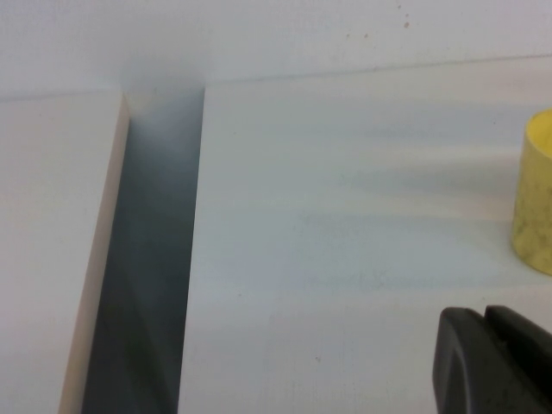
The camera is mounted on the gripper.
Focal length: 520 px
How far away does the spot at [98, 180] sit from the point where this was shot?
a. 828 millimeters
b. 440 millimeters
b
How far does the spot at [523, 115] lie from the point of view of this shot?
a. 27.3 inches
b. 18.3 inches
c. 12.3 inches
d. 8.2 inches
b
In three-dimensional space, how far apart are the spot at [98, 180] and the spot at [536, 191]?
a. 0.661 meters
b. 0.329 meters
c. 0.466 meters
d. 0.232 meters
b
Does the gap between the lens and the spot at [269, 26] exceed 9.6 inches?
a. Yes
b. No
a
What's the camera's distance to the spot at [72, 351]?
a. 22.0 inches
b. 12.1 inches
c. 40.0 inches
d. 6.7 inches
b
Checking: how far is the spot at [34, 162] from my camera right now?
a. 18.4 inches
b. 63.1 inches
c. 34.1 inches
a
